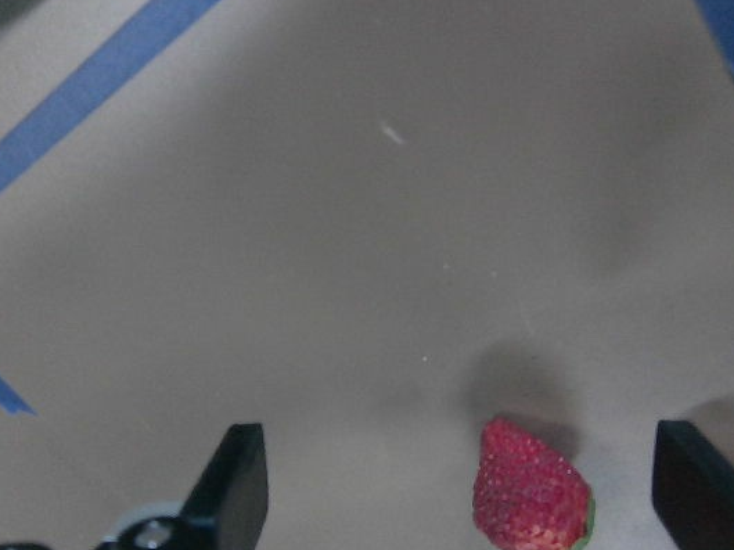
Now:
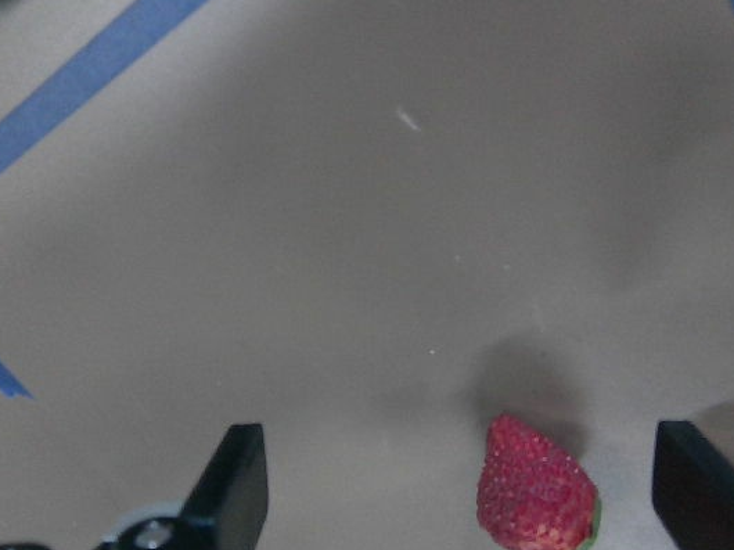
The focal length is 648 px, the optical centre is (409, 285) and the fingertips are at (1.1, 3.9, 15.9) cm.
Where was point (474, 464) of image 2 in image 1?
[469, 467]
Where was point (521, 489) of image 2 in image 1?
[515, 491]
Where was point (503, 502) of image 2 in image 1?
[498, 504]
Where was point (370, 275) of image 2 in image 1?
[360, 285]
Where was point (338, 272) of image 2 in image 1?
[329, 283]
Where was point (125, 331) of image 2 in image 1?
[122, 346]
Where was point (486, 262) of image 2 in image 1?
[473, 270]
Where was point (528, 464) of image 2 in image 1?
[521, 467]
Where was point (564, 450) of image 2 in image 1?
[556, 452]
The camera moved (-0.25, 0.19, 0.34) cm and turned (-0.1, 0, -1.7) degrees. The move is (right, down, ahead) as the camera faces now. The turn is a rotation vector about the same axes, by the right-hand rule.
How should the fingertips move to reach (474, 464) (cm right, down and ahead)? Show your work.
Same point in image 1: (469, 467)
Lens distortion: small
With the camera's turn undone = (469, 467) rotated by (0.1, 0, 1.7) degrees = (464, 467)
Shift in x = 464 - 474 = -10 px
Pixels from centre = 464 - 409 = 55 px
Depth = (focal length * move right - pixels from centre * move ahead) / shift = (648 * (-0.25) - 55 * 0.34) / (-10) = (-162 - 18.7) / (-10) = -180.7 / (-10) = 18.1 cm
Right of the camera = (x - centre x) * depth / focal length = (474 - 409) * 18.1 / 648 = 1.8 cm
Down from the camera = (y - centre y) * depth / focal length = (464 - 285) * 18.1 / 648 = 5.0 cm
From the fingertips = (right, down, depth) - fingertips = (1.8, 5.0, 18.1) - (1.1, 3.9, 15.9) = (0.7, 1.1, 2.2) cm
Between the fingers? no
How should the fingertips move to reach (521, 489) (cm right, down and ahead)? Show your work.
Same point in image 1: (515, 491)
Lens distortion: small
With the camera's turn undone = (515, 491) rotated by (0.1, 0, 1.7) degrees = (509, 493)
Shift in x = 509 - 521 = -12 px
Pixels from centre = 509 - 409 = 100 px
Depth = (focal length * move right - pixels from centre * move ahead) / shift = (648 * (-0.25) - 100 * 0.34) / (-12) = (-162 - 34) / (-12) = -196 / (-12) = 16.3 cm
Right of the camera = (x - centre x) * depth / focal length = (521 - 409) * 16.3 / 648 = 2.8 cm
Down from the camera = (y - centre y) * depth / focal length = (489 - 285) * 16.3 / 648 = 5.1 cm
From the fingertips = (right, down, depth) - fingertips = (2.8, 5.1, 16.3) - (1.1, 3.9, 15.9) = (1.7, 1.2, 0.4) cm
Between the fingers? maybe
